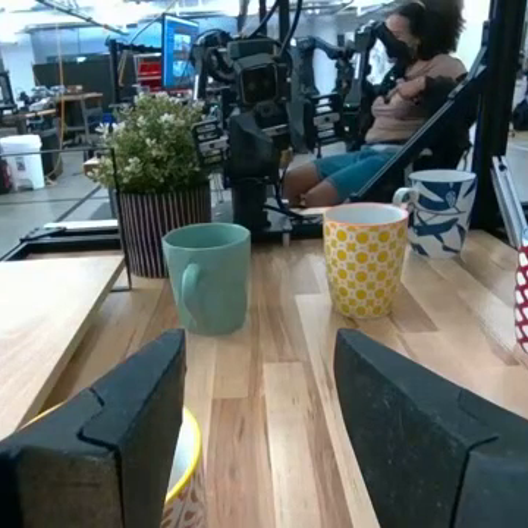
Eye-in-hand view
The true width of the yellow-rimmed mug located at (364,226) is 75 mm.
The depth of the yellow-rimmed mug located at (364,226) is 458 mm.
